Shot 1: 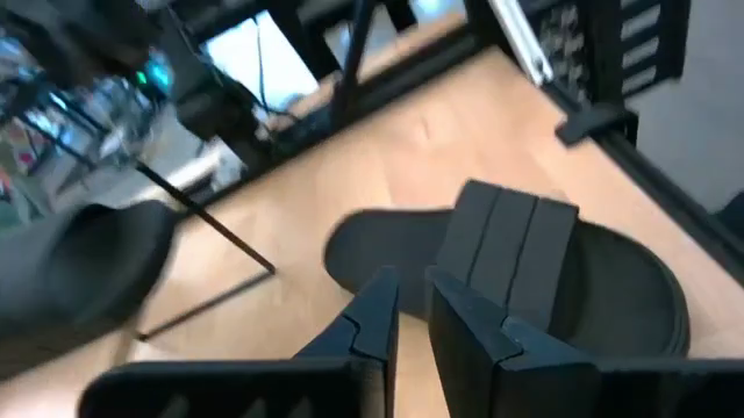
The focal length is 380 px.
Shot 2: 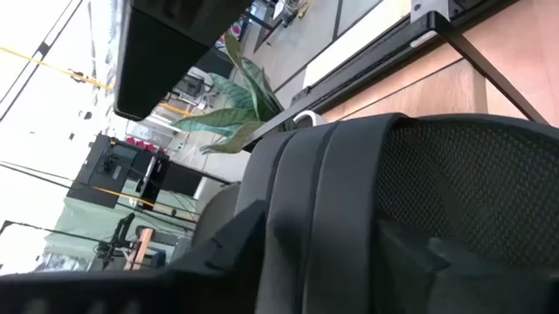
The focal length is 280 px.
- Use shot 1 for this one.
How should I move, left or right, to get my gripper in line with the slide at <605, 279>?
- Right.
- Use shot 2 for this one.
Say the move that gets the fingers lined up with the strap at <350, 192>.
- Correction is 0.5 inches to the right and 0.6 inches up.
